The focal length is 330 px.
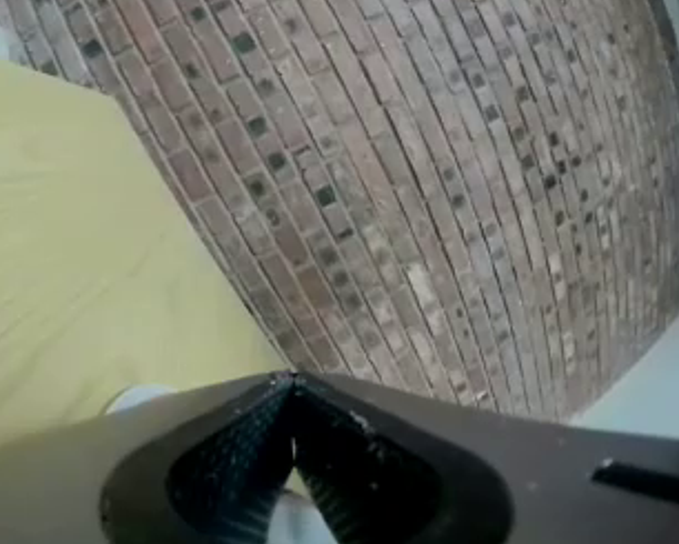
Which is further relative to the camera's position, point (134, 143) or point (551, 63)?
point (551, 63)

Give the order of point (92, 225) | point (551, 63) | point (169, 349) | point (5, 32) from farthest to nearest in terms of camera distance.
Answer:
1. point (551, 63)
2. point (5, 32)
3. point (169, 349)
4. point (92, 225)

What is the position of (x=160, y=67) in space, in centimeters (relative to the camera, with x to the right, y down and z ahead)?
(-38.1, -43.0, 56.7)

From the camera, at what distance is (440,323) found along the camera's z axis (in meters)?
0.952

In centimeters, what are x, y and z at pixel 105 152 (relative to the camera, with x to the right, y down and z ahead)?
(-27.8, -13.4, 32.3)

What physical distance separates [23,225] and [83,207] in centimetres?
8.5

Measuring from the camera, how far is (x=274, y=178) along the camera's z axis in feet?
2.329

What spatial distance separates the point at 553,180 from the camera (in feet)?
2.923

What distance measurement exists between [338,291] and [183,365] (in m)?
0.570

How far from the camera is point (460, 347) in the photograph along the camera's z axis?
100.3 centimetres

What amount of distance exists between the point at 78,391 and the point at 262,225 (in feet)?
2.005

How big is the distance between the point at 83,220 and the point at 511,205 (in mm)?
959

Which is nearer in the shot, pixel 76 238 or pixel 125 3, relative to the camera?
pixel 76 238

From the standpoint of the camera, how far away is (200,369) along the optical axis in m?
0.322

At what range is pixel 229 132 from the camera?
2.138 ft

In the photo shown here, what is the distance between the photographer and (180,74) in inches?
22.96

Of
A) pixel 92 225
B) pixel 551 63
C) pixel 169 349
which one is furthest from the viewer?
pixel 551 63

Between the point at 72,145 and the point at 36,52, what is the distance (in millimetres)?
601

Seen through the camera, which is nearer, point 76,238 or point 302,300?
point 76,238

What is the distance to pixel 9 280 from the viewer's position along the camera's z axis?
13.7cm

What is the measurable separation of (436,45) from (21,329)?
0.896m

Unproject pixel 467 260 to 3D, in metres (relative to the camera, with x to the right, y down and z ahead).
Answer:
(0.346, -0.023, 0.903)

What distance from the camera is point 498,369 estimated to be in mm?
1081
